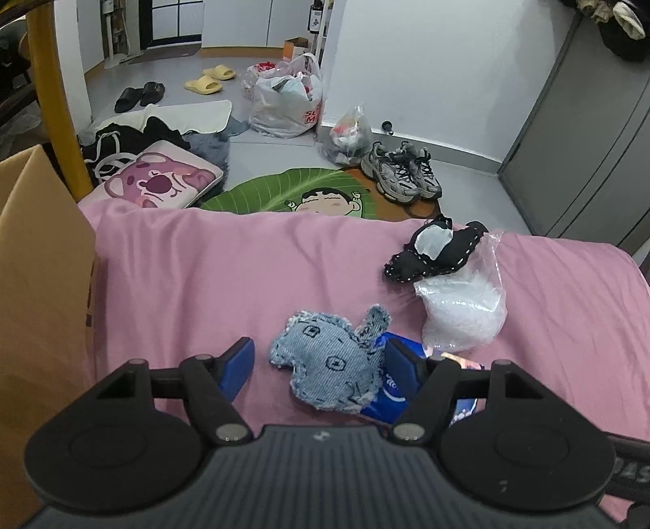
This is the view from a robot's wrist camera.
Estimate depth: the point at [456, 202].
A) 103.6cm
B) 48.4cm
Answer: A) 103.6cm
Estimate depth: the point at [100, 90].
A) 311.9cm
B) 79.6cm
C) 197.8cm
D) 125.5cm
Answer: D) 125.5cm
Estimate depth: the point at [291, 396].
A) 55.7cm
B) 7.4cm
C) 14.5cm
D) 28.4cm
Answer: C) 14.5cm
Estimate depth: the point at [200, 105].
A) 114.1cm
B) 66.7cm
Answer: A) 114.1cm
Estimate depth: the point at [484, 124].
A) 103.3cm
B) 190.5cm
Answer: A) 103.3cm
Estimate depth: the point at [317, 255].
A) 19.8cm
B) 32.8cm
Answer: A) 19.8cm
